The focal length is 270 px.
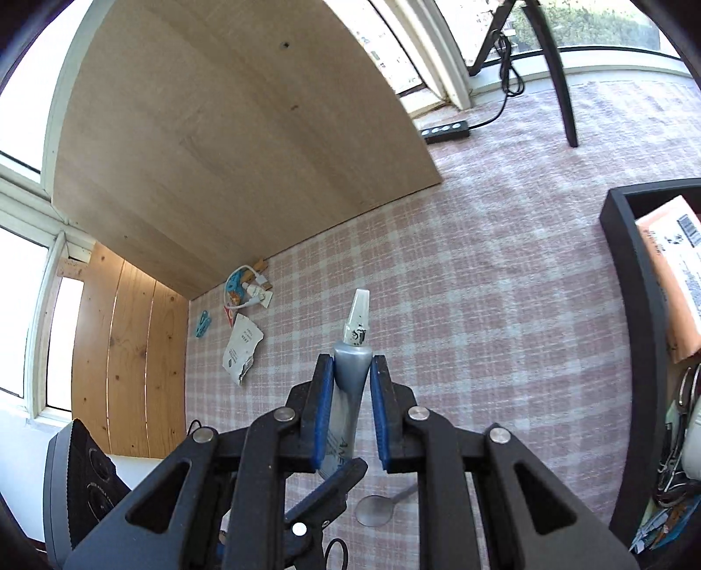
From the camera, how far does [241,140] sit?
0.214m

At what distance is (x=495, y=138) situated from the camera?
236 millimetres

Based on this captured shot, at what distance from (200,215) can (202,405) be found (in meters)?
0.331

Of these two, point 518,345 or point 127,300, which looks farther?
point 127,300

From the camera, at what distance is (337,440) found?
109mm

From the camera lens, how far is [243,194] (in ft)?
0.901

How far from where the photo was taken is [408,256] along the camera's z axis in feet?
0.858

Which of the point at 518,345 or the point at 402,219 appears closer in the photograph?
the point at 518,345

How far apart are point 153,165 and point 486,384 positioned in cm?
40.2

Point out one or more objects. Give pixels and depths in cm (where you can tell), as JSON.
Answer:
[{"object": "wooden board", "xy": [246, 132], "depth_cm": 20.7}, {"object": "white nozzle", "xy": [359, 317]}, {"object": "black tray", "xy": [630, 307]}, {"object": "blue clip", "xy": [202, 325], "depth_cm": 44.6}]

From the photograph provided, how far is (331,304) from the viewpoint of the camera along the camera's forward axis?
29.9 cm

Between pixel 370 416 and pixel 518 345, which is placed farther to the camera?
pixel 370 416

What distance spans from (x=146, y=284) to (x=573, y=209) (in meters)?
0.724

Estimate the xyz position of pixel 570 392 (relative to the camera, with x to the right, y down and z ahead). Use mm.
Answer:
(170, 78, 147)

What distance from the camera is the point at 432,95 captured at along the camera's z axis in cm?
27.7

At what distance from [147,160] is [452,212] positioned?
0.341 m

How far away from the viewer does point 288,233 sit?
1.100 feet

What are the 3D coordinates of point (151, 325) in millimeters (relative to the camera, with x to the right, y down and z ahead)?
(-427, 71, 459)
